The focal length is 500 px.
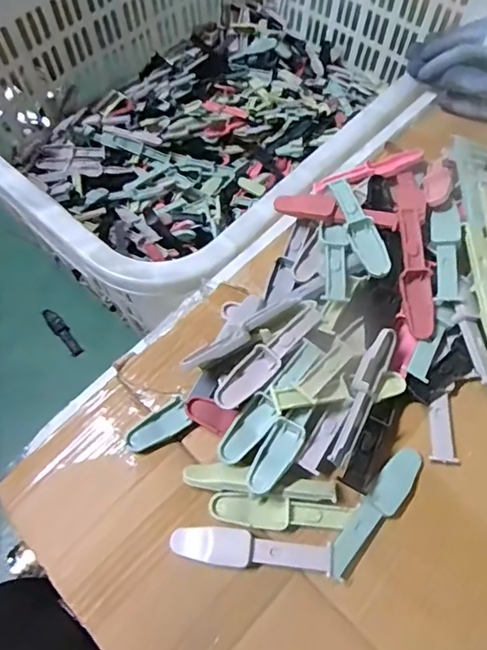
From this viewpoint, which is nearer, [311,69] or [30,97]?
[30,97]

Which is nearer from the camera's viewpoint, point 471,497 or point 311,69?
point 471,497

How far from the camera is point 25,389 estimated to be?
82.8 centimetres

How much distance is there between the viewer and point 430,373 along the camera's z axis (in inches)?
14.87

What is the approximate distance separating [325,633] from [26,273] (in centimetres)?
76.2

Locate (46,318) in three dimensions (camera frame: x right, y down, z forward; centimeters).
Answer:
(-33.9, -1.1, 85.7)

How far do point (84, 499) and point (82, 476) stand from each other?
1.7 centimetres

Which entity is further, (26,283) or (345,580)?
(26,283)

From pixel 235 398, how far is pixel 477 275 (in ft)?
0.710

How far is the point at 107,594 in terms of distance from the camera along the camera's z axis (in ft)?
1.065

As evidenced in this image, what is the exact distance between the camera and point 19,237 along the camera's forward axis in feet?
3.027

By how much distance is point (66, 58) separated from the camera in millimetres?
848

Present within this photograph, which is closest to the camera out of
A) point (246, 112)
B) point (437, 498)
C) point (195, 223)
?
point (437, 498)

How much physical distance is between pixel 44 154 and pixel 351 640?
82.6 cm

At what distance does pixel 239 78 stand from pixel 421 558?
95.8 centimetres

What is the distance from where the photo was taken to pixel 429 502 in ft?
1.160

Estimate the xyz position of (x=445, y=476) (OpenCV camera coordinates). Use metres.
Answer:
(0.147, 0.110, 0.362)

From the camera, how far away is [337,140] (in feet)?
1.751

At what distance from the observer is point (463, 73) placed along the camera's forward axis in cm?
50.3

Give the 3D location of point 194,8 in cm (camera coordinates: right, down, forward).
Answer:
(-9.6, -62.2, 98.1)

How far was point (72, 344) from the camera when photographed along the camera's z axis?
0.862 metres

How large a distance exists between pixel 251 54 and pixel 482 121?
663mm

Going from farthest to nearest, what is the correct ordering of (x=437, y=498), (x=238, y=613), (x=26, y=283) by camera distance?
(x=26, y=283)
(x=437, y=498)
(x=238, y=613)
